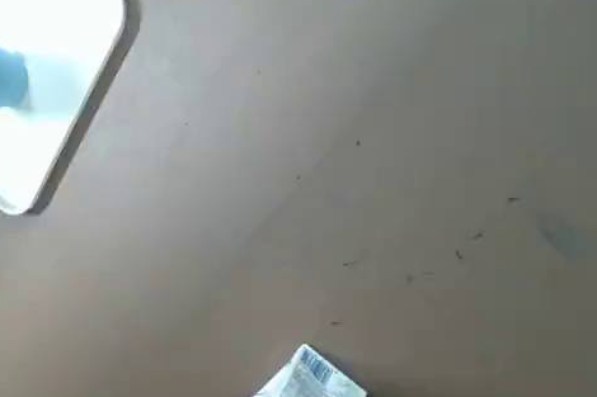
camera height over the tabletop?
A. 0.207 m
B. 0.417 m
B. 0.417 m

